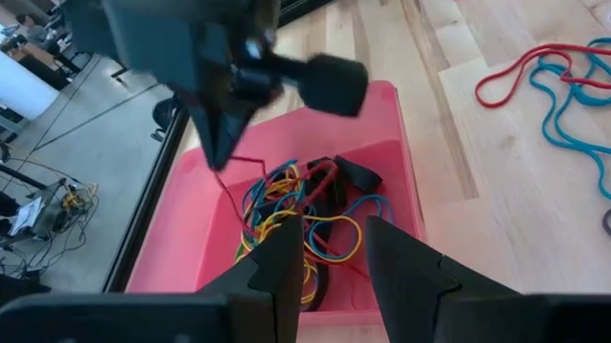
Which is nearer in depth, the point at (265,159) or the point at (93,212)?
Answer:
the point at (265,159)
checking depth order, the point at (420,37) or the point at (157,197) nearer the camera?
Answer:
the point at (420,37)
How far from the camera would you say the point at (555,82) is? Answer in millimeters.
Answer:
256 mm
